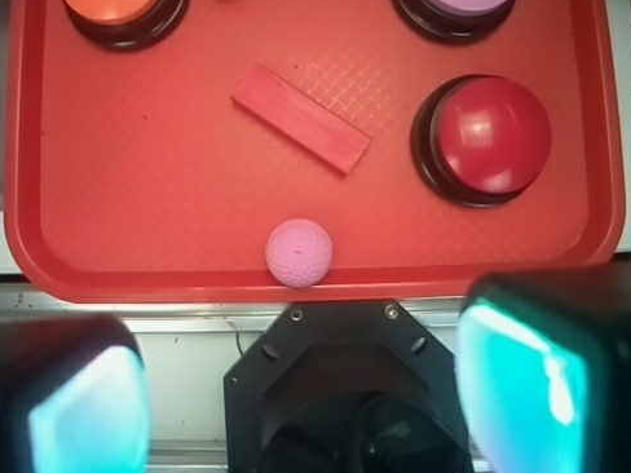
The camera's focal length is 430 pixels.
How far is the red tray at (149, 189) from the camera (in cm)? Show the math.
Actual span ≈ 40.8 cm
Edges: (9, 87), (613, 87)
Span in pixels = 613 − 9 = 604 px
Distance from the camera = focal length × actual span ÷ span in pixels = 430 × 40.8 ÷ 604 = 29.0 cm
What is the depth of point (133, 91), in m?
0.286
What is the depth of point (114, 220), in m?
0.281
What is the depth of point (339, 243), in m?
0.283
